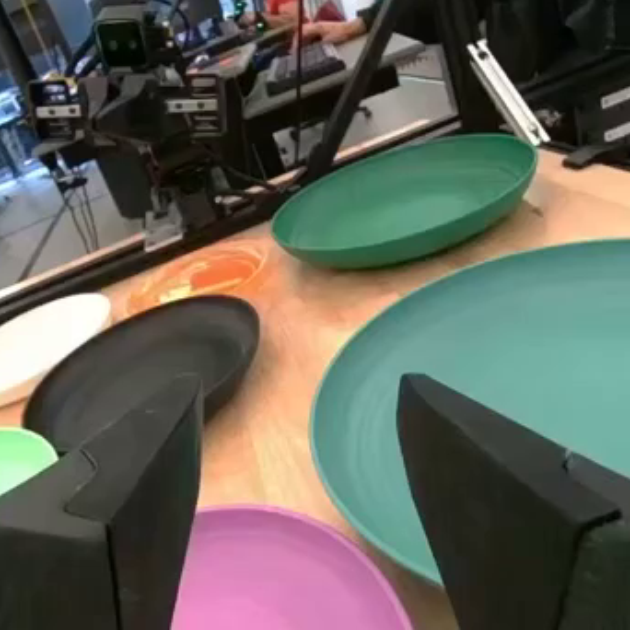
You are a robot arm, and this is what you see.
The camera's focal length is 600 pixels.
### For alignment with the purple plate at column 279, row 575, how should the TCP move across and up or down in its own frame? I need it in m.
The sideways and vertical offset from the gripper's axis to the purple plate at column 279, row 575 is 0.001m right and 0.149m down.

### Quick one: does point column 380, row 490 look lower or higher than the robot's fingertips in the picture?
In the picture, point column 380, row 490 appears lower than the robot's fingertips.

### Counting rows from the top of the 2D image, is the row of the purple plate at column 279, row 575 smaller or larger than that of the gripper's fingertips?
The row number is larger for the purple plate at column 279, row 575.

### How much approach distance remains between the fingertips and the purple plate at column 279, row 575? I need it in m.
Ignoring sideways offset, the purple plate at column 279, row 575 is ahead of the fingertips along the tool axis by 0.112m.

